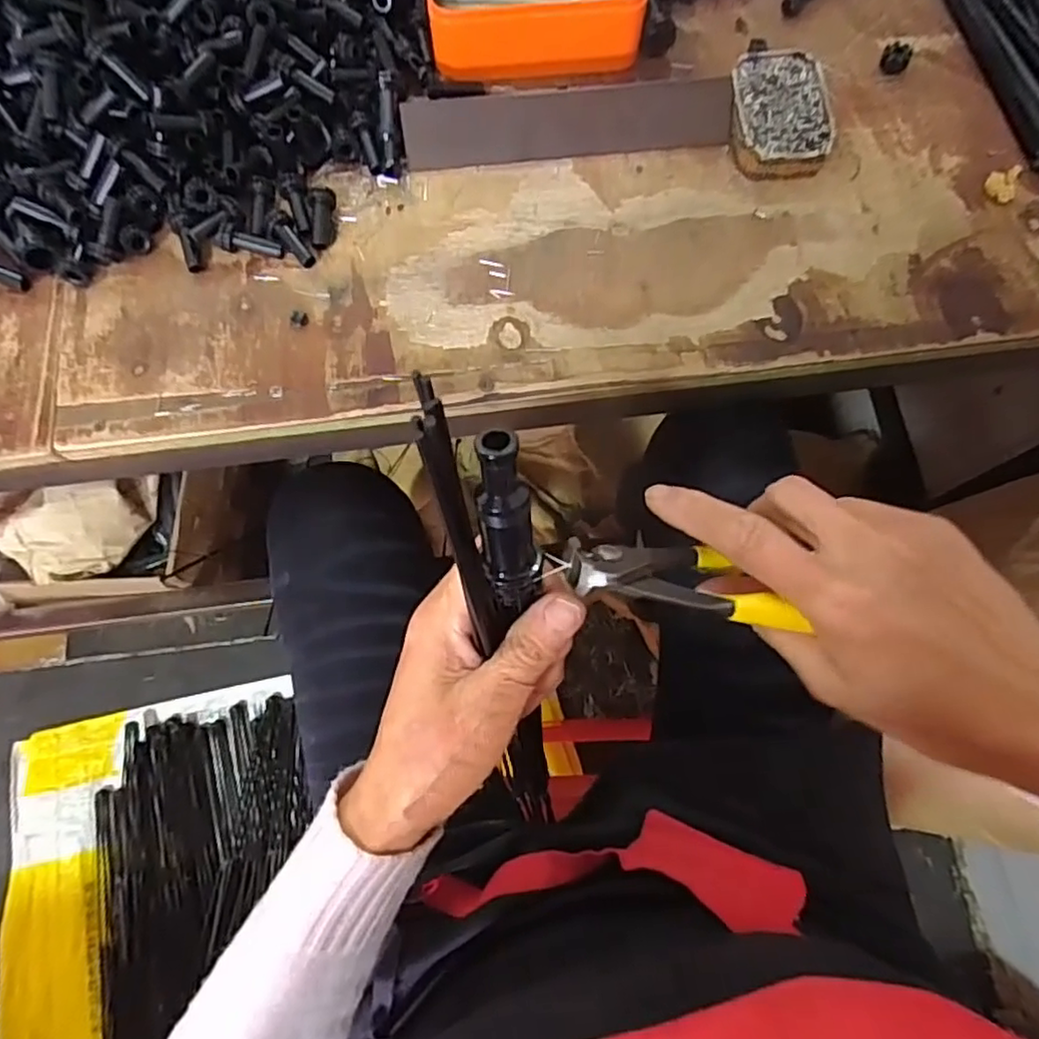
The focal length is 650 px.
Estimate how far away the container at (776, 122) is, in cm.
43.1
